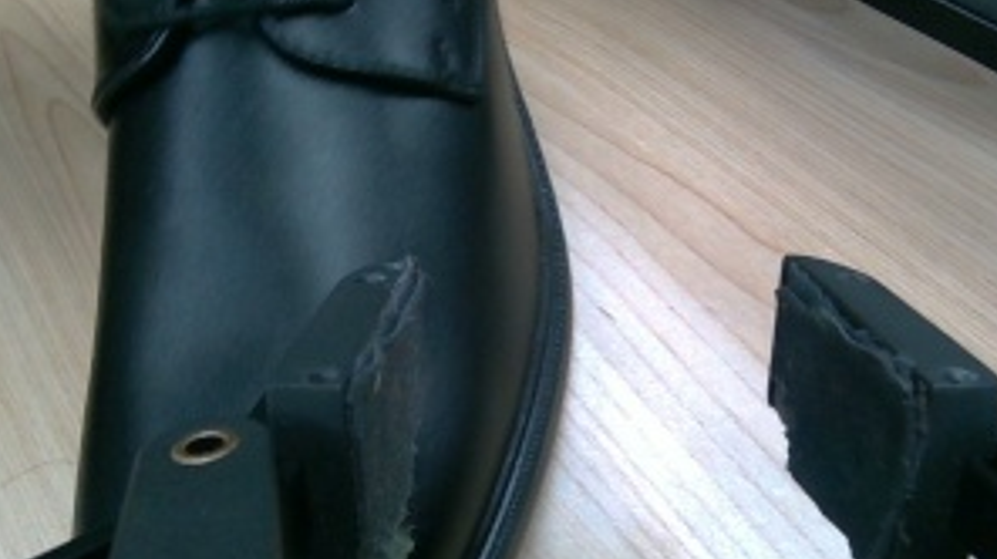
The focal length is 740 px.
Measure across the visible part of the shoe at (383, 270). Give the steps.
Physical size ~ 10.6 cm
Endpoints: (104, 264), (568, 274)
Size in pixels = sqrt((568 - 104)**2 + (274 - 264)**2) = 464 px
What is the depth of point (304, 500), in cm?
6.8
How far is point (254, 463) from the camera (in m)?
0.063
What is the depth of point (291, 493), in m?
0.067
